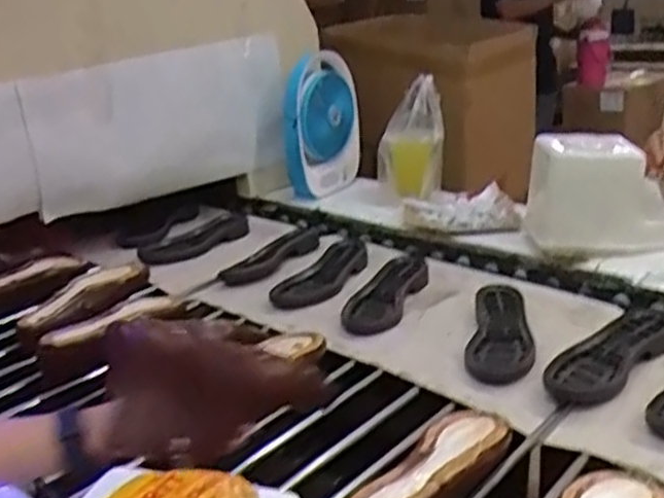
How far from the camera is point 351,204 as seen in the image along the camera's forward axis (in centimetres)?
187.3

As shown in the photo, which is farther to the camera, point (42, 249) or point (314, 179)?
point (314, 179)

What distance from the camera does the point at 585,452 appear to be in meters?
0.852

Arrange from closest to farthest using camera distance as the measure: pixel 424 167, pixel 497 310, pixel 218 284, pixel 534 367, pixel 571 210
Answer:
pixel 534 367 < pixel 497 310 < pixel 571 210 < pixel 218 284 < pixel 424 167

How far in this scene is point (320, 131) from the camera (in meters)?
1.804

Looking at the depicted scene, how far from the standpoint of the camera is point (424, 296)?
1289 mm

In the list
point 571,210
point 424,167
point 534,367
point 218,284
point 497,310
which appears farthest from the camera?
point 424,167

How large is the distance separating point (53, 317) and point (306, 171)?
0.703 metres

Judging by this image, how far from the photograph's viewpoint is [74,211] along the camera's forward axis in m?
1.533

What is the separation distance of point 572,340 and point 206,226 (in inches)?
33.62

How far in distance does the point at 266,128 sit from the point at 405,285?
0.667 meters

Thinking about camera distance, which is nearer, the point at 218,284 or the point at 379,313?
the point at 379,313

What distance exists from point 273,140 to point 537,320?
87.6 cm

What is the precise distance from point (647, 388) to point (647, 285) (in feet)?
0.926

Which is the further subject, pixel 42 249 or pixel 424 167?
pixel 424 167

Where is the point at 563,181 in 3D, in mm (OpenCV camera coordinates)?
(372, -108, 1247)

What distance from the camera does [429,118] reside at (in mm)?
1645

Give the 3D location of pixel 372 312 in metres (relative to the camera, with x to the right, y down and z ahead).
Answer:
(0.062, 0.098, 1.206)

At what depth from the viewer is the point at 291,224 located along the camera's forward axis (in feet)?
5.449

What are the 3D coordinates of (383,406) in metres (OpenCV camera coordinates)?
(0.064, 0.197, 0.979)

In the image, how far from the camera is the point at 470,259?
1410 mm

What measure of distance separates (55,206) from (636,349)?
105.5 centimetres

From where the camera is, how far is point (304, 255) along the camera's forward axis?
1.502 m
